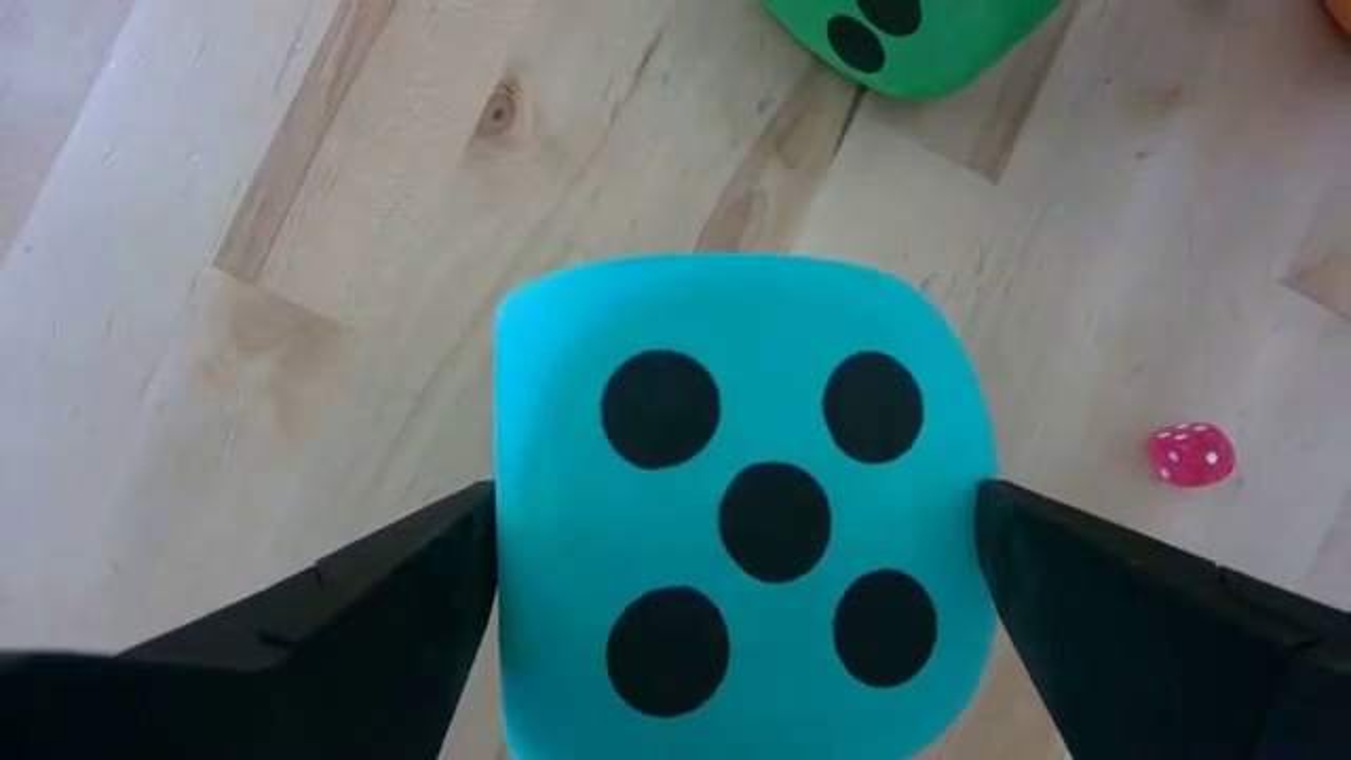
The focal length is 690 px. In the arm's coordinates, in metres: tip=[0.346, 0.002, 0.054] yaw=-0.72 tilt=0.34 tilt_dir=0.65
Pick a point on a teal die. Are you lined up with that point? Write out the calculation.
Teal die: pixel (739, 507)
Where the gripper would land: (744, 505)
Error right in the image ≈ -0.003 m
Error up in the image ≈ 0.002 m
Image right, in the arm's axes = (cos(yaw), sin(yaw)) = (cos(-0.72), sin(-0.72)) = (0.752, -0.659)
Image up, in the arm's axes = (-sin(yaw), cos(yaw)) = (0.659, 0.752)
Move = error right × image right + error up × image up = -0.003 × (0.752, -0.659) + 0.002 × (0.659, 0.752) = (-0.001, 0.003) m
Goal = tip + move = (0.346, 0.002) + (-0.001, 0.003) = (0.345, 0.005) m
Distance to move = √((-0.001)² + 0.003²) = 0.003 m
Lined up (within 0.02 m)? 0.003 < 0.02, so yes
